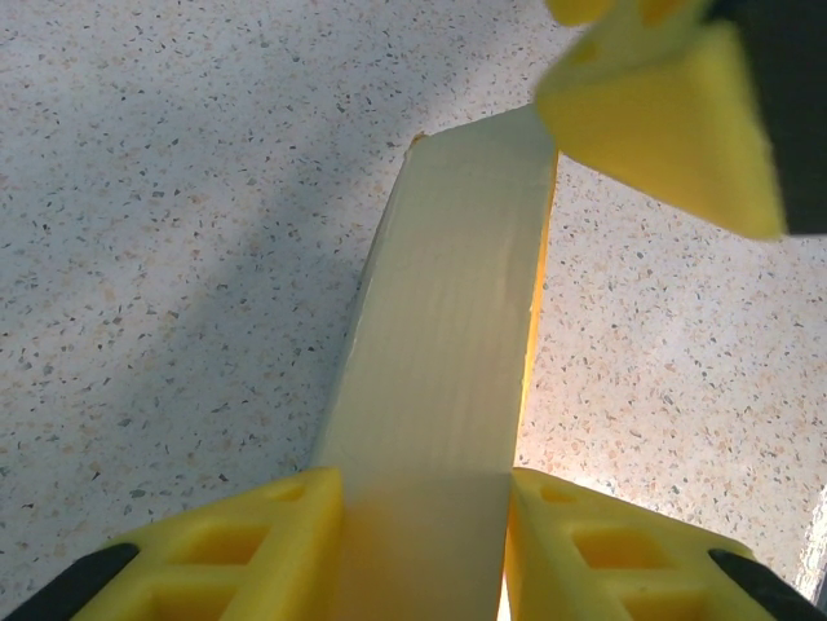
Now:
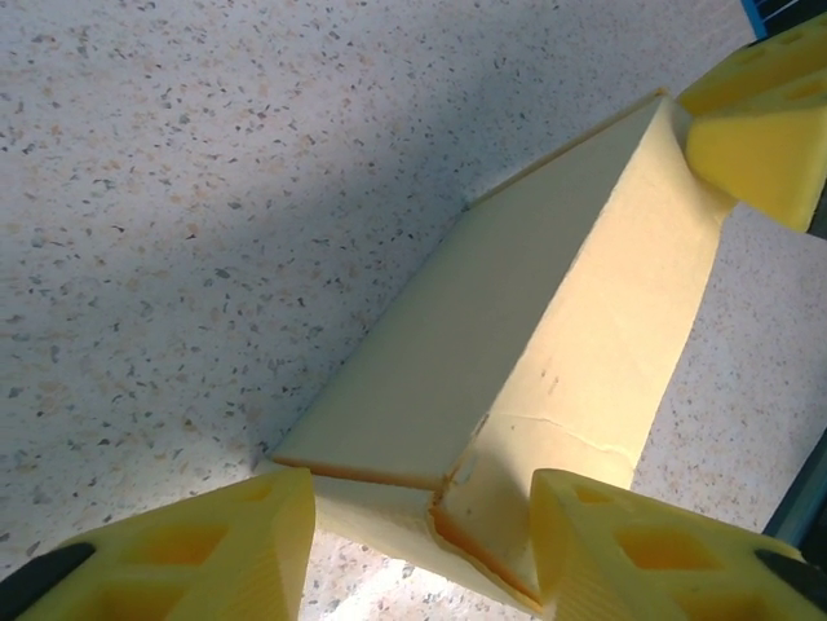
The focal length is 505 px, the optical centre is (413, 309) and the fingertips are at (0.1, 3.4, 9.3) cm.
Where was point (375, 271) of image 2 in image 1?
[286, 405]
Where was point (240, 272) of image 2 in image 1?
[154, 482]
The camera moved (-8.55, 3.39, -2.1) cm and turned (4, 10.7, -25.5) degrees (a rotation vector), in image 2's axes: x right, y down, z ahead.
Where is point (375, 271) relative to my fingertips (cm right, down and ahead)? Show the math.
In image 1: (286, 405)
Lens distortion: small
With the camera's turn undone = (286, 405) rotated by (-4, -10.7, 25.5) degrees = (140, 358)
Parallax in x = 140 - 375 = -235 px
Pixels from centre = 140 - 413 = -273 px
Depth = (focal length × move right - pixels from centre × move ahead) / parallax = (505 × (-8.55) - (-273) × (-2.1)) / (-235) = (-4317.75 - 573.3) / (-235) = -4891.05 / (-235) = 20.8 cm
Right of the camera = (x - centre x) × depth / focal length = (375 - 413) × 20.8 / 505 = -1.6 cm
Down from the camera = (y - centre y) × depth / focal length = (271 - 309) × 20.8 / 505 = -1.6 cm
From the fingertips = (right, down, depth) - fingertips = (-1.6, -1.6, 20.8) - (0.1, 3.4, 9.3) = (-1.7, -5.0, 11.5) cm
Between the fingers? no
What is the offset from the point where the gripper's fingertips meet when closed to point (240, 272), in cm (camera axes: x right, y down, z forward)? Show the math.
In image 1: (154, 482)
Lens distortion: small
With the camera's turn undone = (154, 482) rotated by (-4, -10.7, 25.5) degrees = (-53, 375)
Parallax in x = -53 - 240 = -293 px
Pixels from centre = -53 - 413 = -466 px
Depth = (focal length × move right - pixels from centre × move ahead) / parallax = (505 × (-8.55) - (-466) × (-2.1)) / (-293) = (-4317.75 - 978.6) / (-293) = -5296.35 / (-293) = 18.1 cm
Right of the camera = (x - centre x) × depth / focal length = (240 - 413) × 18.1 / 505 = -6.2 cm
Down from the camera = (y - centre y) × depth / focal length = (272 - 309) × 18.1 / 505 = -1.3 cm
From the fingertips = (right, down, depth) - fingertips = (-6.2, -1.3, 18.1) - (0.1, 3.4, 9.3) = (-6.3, -4.7, 8.8) cm
Between the fingers? no
